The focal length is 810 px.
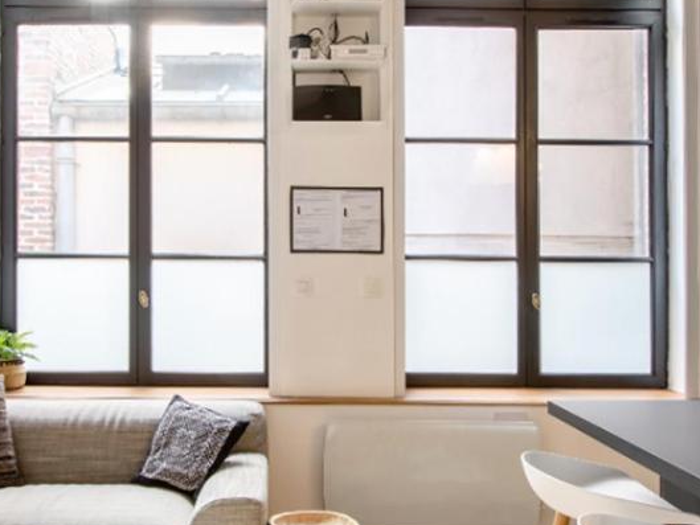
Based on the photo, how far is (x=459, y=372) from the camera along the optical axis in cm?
380

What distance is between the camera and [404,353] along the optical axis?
368 cm

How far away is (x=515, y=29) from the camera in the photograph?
12.4ft

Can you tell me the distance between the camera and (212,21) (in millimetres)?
3861

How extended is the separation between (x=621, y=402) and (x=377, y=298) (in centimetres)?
154

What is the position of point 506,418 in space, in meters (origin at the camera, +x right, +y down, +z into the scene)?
(0.69, 0.69, 3.51)

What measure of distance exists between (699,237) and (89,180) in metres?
2.84

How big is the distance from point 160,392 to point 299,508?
0.82m

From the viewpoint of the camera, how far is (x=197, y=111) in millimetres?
3890

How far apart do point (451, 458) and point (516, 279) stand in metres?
0.91

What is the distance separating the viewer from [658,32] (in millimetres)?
3751

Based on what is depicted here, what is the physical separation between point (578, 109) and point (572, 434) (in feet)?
4.99

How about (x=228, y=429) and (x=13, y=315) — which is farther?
(x=13, y=315)

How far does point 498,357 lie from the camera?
3.79m

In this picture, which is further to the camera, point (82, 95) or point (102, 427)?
point (82, 95)

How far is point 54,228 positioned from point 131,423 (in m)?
1.16

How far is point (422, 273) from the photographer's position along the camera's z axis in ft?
12.5

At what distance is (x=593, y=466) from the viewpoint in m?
2.11

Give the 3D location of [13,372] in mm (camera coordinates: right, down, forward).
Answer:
(-1498, 493, 3744)

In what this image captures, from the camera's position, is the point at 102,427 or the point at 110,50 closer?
the point at 102,427

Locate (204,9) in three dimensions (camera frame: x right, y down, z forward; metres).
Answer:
(-0.68, -1.18, 3.85)
